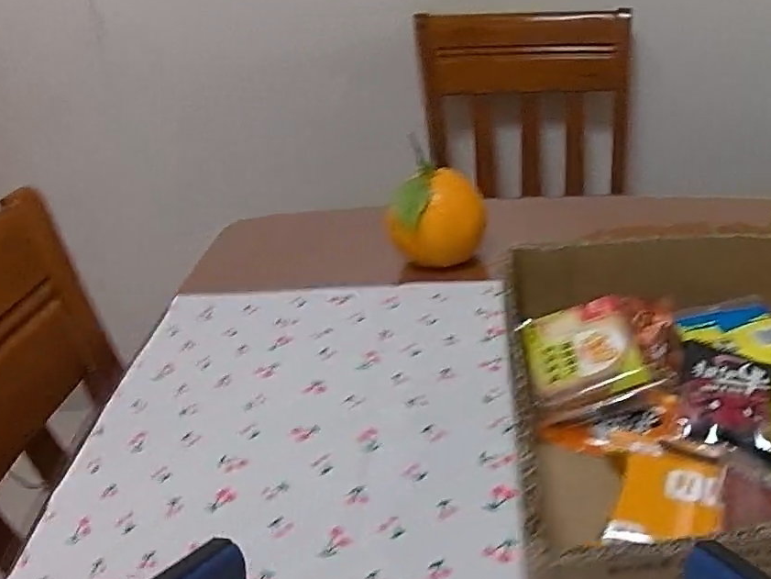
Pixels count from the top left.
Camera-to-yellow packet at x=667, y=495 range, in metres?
~0.278 meters
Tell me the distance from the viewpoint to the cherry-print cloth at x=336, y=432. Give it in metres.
~0.390 meters
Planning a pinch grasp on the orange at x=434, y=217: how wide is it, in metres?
~0.075 meters
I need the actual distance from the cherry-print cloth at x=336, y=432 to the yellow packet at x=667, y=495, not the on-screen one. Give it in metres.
~0.196 meters
